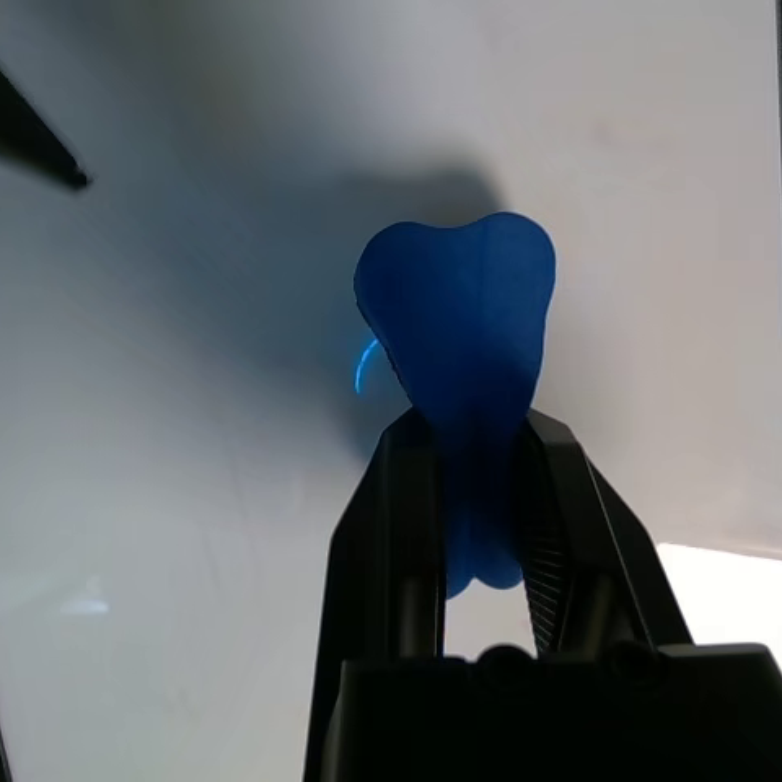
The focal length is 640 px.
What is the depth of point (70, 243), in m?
0.149
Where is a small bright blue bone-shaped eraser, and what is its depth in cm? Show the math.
Pixel: (453, 300)
Edges: (450, 228), (486, 581)
Size in pixels = sqrt((486 - 450)**2 + (581 - 228)**2) = 355 px
Physical size ~ 7.3 cm
Depth = focal length * physical size / size in pixels = 640 * 7.3 / 355 = 13.2 cm
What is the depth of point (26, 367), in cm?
15.4
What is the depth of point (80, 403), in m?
0.159
